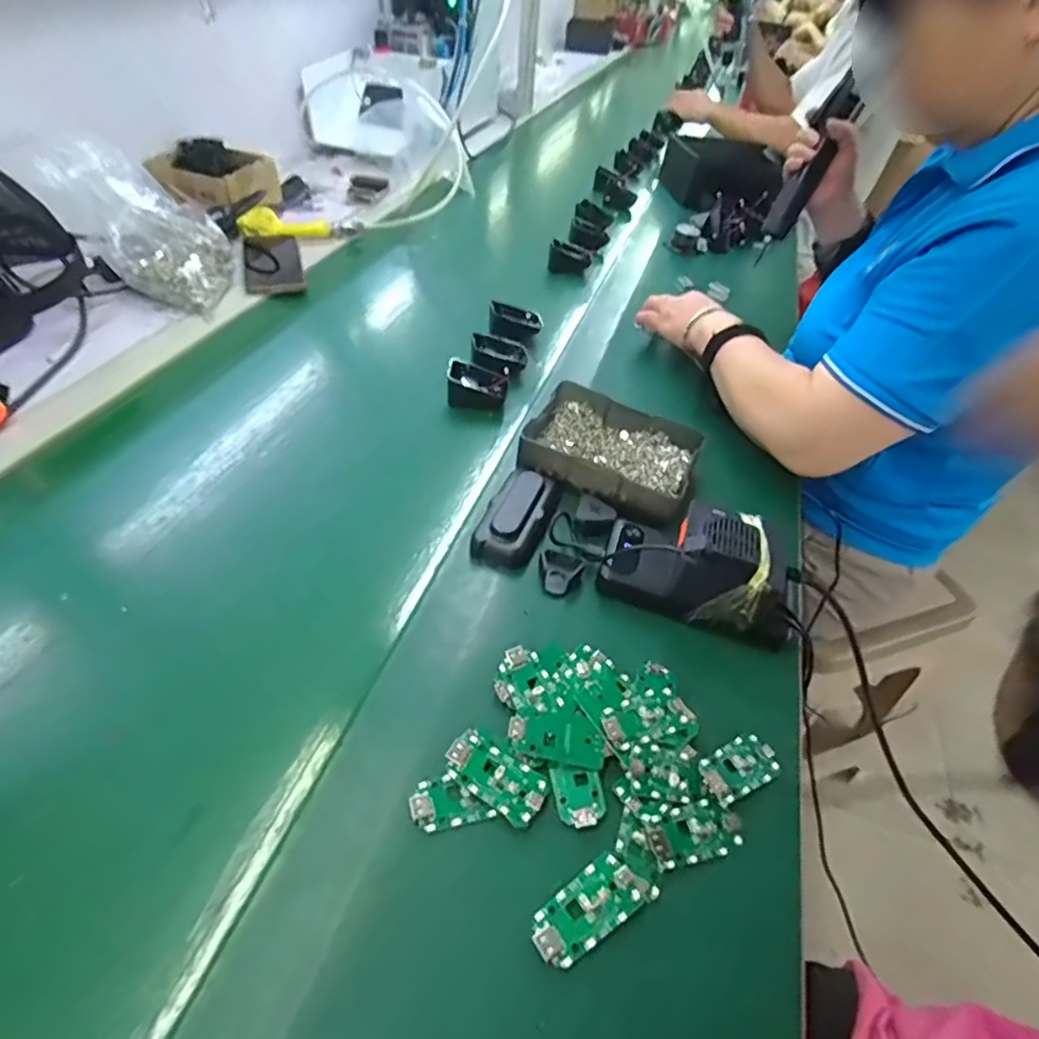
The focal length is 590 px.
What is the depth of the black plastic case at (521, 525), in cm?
52.1
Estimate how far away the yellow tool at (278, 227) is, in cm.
90.3
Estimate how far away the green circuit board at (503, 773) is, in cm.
36.8
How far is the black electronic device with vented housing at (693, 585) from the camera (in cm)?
46.6
